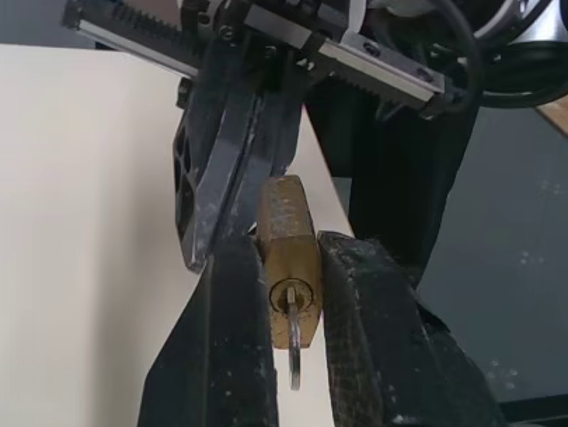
The segment joining the silvery key near (295, 333) and the brass padlock near (289, 261) has a length of 1.2 cm.
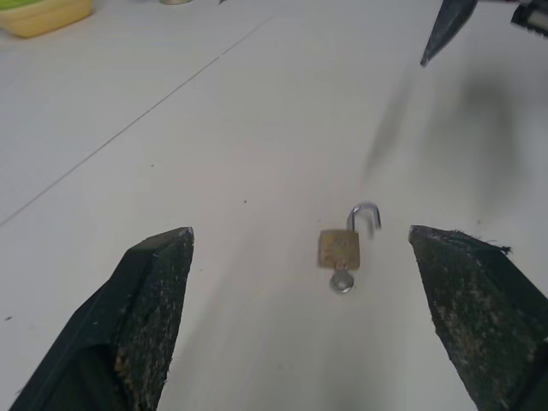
The segment joining the point at (344, 310) and the key near (342, 282) has a length of 1.8 cm.
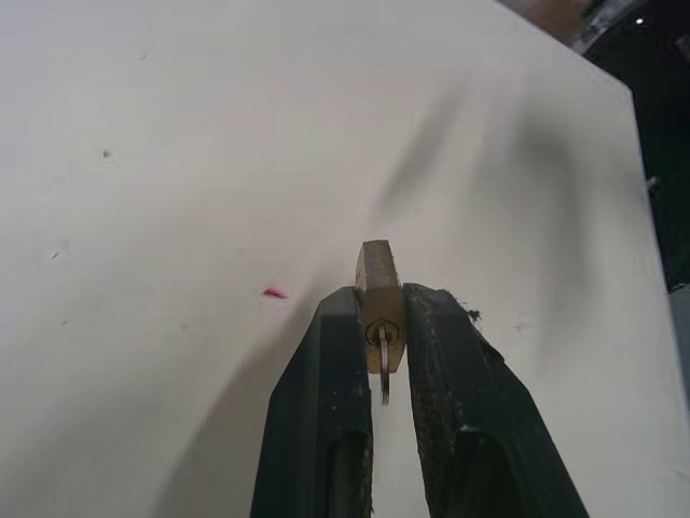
The segment joining the thin silvery key near (385, 372) and the point at (449, 149) has a length of 17.4 cm.
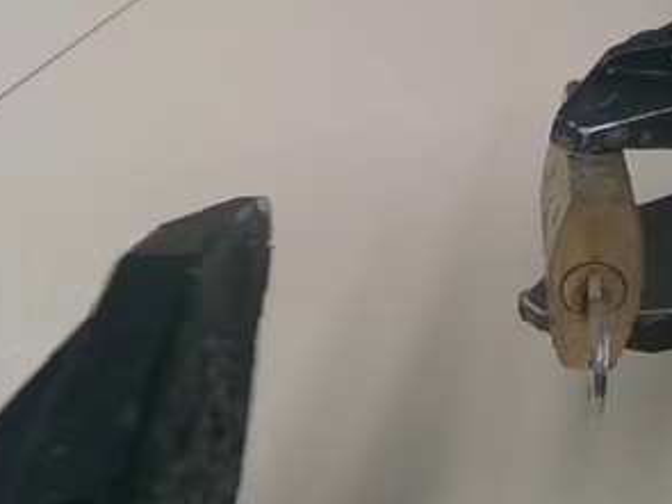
The segment joining the point at (625, 281) and the point at (336, 473) has a length of 17.9 cm.
